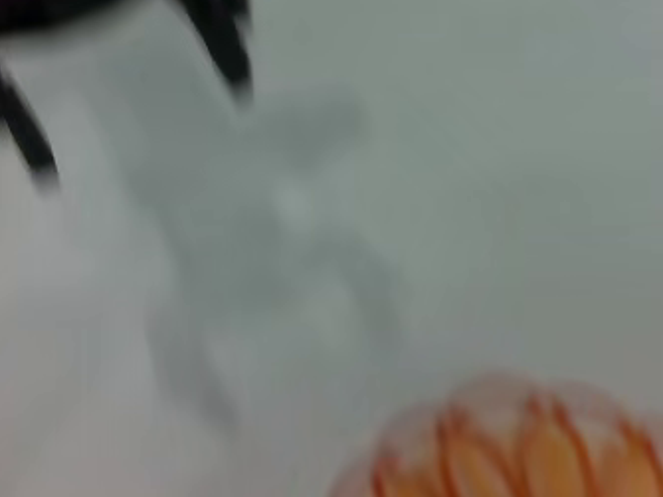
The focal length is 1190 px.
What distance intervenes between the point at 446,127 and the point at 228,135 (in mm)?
115

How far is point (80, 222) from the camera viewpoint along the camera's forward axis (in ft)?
1.943

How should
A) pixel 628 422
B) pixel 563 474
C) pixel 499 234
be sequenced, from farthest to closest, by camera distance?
pixel 499 234 > pixel 628 422 > pixel 563 474

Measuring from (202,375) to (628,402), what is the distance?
0.172 meters

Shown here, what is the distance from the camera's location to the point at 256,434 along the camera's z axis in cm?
47.1

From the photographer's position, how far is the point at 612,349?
47.7 centimetres

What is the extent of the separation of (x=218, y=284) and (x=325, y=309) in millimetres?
54

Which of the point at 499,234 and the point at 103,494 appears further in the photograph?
the point at 499,234

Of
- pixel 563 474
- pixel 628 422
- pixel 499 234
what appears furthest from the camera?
pixel 499 234

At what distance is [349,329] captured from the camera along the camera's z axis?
508 millimetres

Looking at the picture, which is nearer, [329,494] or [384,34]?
[329,494]

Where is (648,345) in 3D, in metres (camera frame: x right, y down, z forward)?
(0.127, 0.039, 0.476)

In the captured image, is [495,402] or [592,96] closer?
[495,402]

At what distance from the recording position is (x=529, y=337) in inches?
19.23

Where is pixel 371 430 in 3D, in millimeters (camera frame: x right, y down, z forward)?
(15, 70, 464)

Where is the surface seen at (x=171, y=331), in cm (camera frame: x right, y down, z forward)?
(-6.8, 3.5, 52.3)

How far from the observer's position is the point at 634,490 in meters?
0.373

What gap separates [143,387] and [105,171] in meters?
0.160

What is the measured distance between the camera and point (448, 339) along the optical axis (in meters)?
0.495

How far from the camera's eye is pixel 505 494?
1.244 feet

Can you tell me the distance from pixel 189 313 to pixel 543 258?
0.515 ft

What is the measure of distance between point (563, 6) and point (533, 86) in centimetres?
8.5

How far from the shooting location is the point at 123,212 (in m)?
0.593
